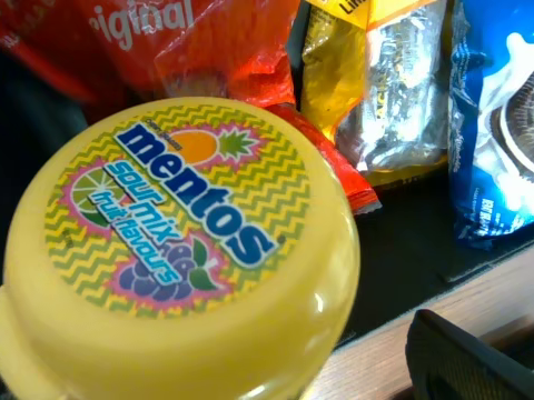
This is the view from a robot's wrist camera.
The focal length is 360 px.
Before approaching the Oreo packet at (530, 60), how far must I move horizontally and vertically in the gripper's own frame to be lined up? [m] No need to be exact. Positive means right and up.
+0.08, +0.06
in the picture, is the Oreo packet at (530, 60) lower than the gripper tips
no
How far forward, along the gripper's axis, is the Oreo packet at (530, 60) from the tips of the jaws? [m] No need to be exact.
0.03
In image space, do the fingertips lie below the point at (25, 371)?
no
